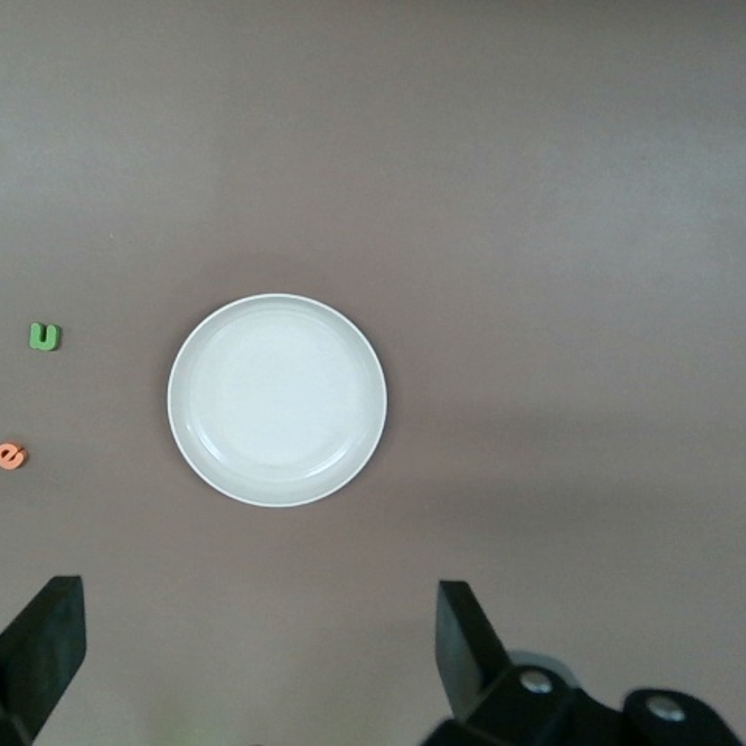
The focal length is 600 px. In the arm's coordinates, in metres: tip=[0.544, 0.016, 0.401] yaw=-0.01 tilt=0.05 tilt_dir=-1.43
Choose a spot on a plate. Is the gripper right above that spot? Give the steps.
Plate: pixel (275, 392)
Where the gripper would land: (286, 370)
Gap right in the picture ~ -0.010 m
Gap up in the picture ~ -0.021 m
Picture right, in the arm's axes = (cos(yaw), sin(yaw)) = (cos(-0.01), sin(-0.01)) = (1.000, -0.010)
Picture up, in the arm's axes = (-sin(yaw), cos(yaw)) = (0.010, 1.000)
Move = gap right * picture right + gap up * picture up = -0.010 * (1.000, -0.010) + (-0.021) * (0.010, 1.000) = (-0.010, -0.021) m
Target = tip + move = (0.544, 0.016) + (-0.010, -0.021) = (0.534, -0.005) m
Length of the move = sqrt((-0.010)**2 + (-0.021)**2) = 0.023 m
Lined up (within 0.02 m)? 0.023 >= 0.02, so no
